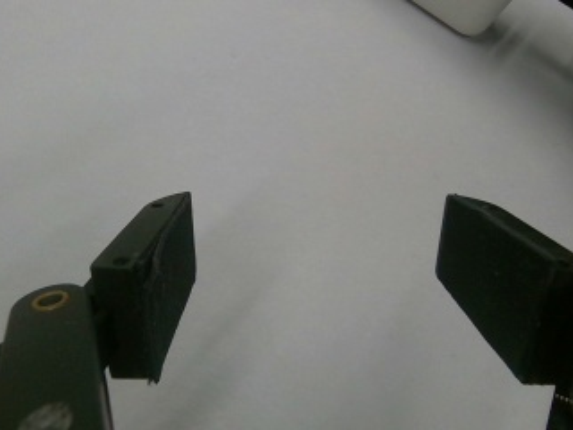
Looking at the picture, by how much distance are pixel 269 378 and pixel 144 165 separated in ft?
0.369

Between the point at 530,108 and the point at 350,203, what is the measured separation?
0.691 feet

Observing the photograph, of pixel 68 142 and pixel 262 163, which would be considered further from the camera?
pixel 262 163

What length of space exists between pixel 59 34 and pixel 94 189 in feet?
0.337

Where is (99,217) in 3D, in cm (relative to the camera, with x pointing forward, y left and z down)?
(16.6, 8.1, 0.1)

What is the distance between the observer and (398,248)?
0.207m

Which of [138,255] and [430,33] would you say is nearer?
[138,255]

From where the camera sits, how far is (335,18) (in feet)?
0.971

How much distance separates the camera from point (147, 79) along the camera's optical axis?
0.696 feet

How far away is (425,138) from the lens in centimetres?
25.9

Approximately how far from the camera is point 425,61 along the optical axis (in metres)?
0.304

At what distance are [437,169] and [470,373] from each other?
12.2 centimetres

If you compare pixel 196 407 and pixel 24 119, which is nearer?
pixel 196 407

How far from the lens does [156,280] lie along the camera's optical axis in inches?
2.94

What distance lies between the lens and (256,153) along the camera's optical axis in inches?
8.26

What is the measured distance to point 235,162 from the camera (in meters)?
0.203

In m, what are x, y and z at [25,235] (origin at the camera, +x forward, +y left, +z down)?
(0.153, 0.105, 0.008)

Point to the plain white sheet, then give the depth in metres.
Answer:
(167, 108), 0.206 metres

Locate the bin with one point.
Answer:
(462, 15)
